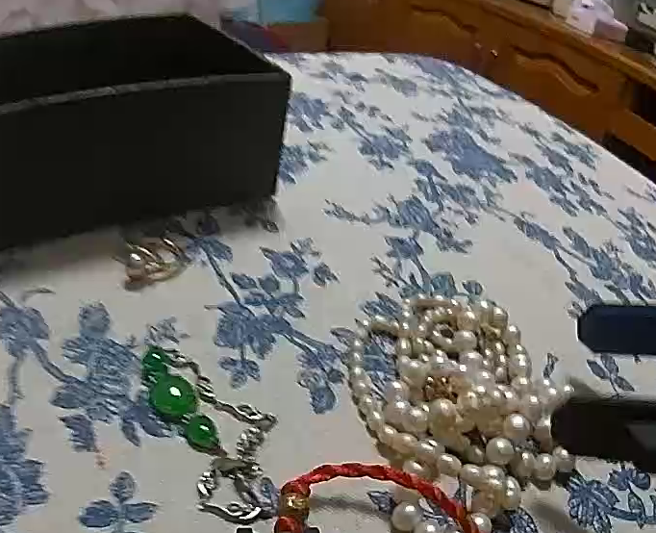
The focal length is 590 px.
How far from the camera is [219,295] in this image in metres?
0.20

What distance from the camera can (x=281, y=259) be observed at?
219mm

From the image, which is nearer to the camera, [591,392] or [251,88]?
[591,392]

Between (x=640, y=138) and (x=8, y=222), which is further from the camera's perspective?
(x=640, y=138)

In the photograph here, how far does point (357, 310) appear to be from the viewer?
0.20 metres

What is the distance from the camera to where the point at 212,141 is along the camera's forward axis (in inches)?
8.67

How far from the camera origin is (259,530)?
12.9 centimetres

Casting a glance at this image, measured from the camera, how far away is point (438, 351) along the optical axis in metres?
0.18

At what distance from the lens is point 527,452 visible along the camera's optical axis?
0.16 m

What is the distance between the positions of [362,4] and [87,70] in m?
1.71

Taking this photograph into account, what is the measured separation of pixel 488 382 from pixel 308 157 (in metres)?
0.17

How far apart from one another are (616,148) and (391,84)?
1086 millimetres

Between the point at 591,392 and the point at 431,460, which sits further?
the point at 591,392

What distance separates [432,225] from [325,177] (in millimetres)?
55

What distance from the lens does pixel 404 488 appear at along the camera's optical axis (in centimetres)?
14.2

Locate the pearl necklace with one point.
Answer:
(461, 389)

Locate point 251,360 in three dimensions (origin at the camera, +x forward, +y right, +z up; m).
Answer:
(0.174, -0.023, -0.028)

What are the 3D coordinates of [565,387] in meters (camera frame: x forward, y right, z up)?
(0.189, 0.082, -0.038)

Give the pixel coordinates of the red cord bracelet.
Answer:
(461, 515)
